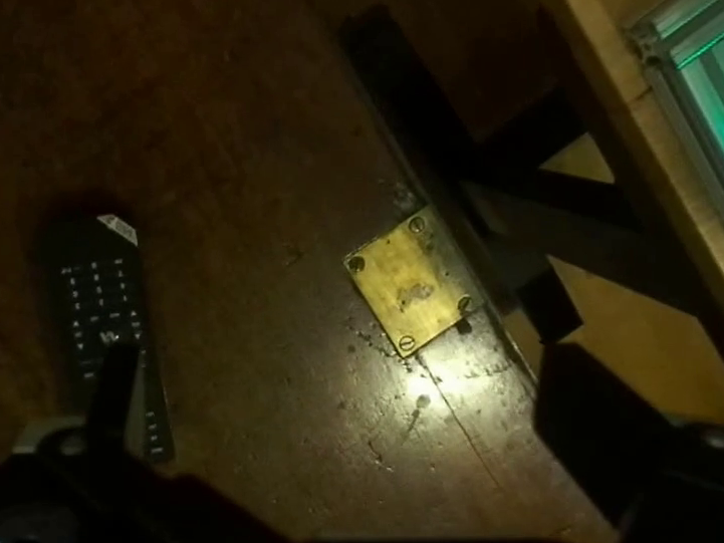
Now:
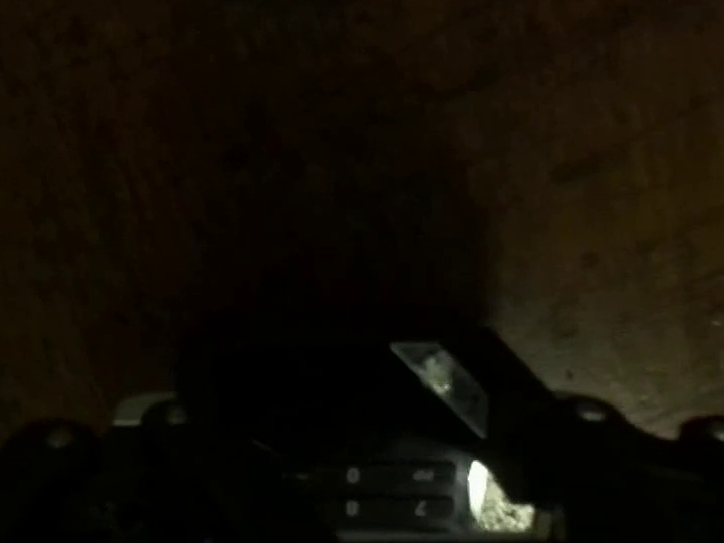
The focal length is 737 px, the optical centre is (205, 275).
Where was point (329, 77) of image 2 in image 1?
[50, 129]
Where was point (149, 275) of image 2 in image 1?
[3, 215]
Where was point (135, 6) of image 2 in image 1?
out of view
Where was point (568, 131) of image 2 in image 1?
[142, 129]
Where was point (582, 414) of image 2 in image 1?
on the gripper
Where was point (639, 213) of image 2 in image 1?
[177, 153]
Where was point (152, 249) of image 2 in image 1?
[2, 205]
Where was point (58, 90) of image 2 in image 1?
out of view
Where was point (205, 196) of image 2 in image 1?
[16, 181]
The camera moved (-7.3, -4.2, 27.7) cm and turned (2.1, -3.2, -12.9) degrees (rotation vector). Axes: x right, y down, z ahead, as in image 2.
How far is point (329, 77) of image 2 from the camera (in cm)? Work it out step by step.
In image 1: (50, 129)
Lens distortion: small
With the camera's turn undone = (50, 129) rotated by (-2.1, 3.2, 12.9) degrees = (126, 132)
Disparity in x = 126 - 329 = -203 px
Pixels from centre = 126 - 205 = -79 px
Depth = (focal length · move right - pixels from centre · move ahead) / disparity = (737 · (-7.3) - (-79) · 27.7) / (-203) = (-5380.1 - (-2188.3)) / (-203) = -3191.8 / (-203) = 15.7 cm
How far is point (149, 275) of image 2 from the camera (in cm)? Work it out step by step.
In image 1: (3, 215)
Lens distortion: small
With the camera's turn undone = (3, 215) rotated by (-2.1, 3.2, 12.9) degrees = (62, 204)
Disparity in x = 62 - 149 = -87 px
Pixels from centre = 62 - 205 = -143 px
Depth = (focal length · move right - pixels from centre · move ahead) / disparity = (737 · (-7.3) - (-143) · 27.7) / (-87) = (-5380.1 - (-3961.1)) / (-87) = -1419 / (-87) = 16.3 cm
